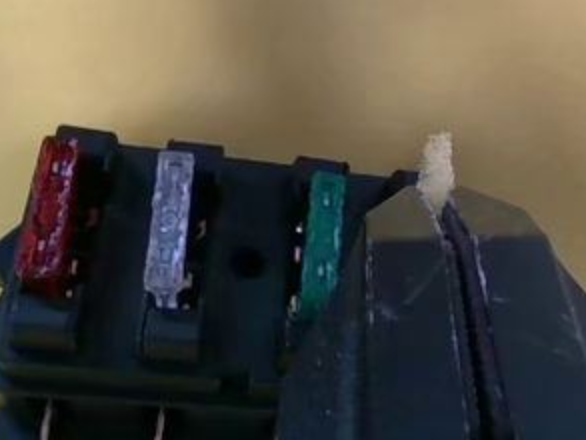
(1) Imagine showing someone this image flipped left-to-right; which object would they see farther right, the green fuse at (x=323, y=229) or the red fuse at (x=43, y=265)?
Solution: the red fuse
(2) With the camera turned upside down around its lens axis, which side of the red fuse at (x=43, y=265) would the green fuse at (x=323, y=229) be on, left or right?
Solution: left
